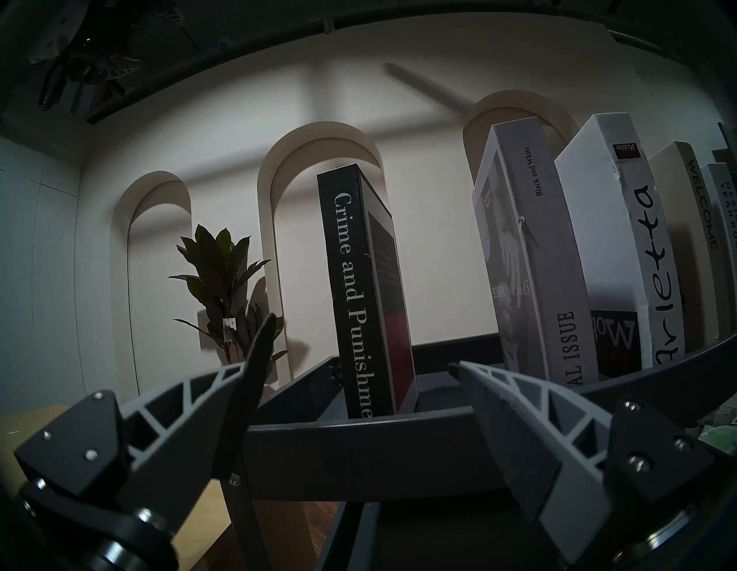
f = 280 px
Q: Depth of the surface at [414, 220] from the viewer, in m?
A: 1.6
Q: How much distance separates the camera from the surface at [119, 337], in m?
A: 1.8
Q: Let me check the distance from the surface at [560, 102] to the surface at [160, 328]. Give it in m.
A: 3.1
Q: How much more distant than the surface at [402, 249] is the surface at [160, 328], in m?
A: 0.3
